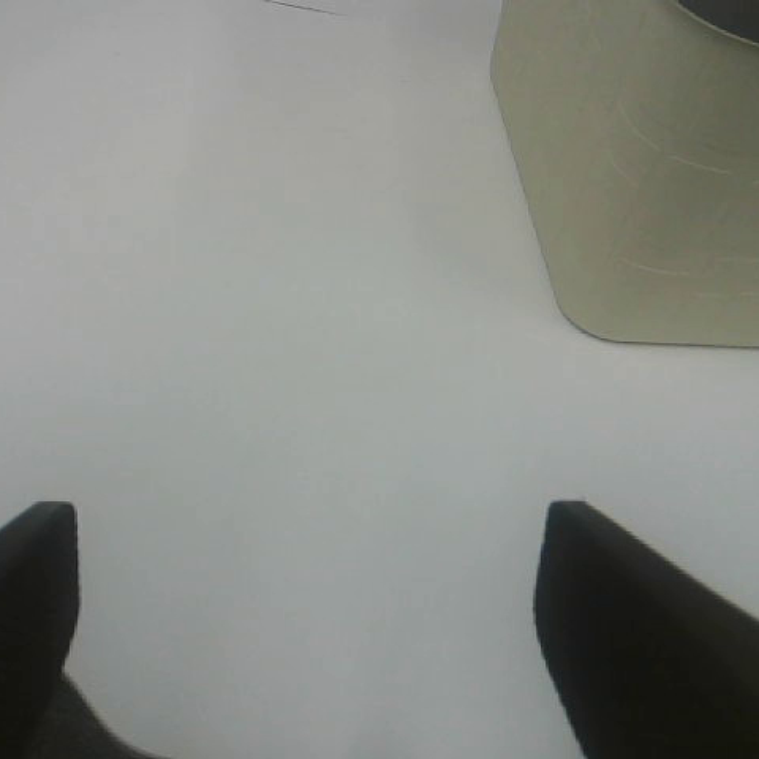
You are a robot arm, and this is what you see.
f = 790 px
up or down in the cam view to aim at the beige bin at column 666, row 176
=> Up
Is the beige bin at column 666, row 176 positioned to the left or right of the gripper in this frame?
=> Right
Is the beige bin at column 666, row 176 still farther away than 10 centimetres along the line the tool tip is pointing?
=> Yes
